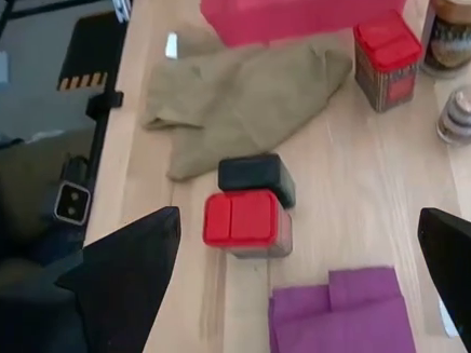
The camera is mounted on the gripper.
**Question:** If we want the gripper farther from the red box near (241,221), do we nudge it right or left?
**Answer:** right

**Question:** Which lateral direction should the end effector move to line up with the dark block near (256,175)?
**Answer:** left

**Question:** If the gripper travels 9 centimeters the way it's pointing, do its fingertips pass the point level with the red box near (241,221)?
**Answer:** no

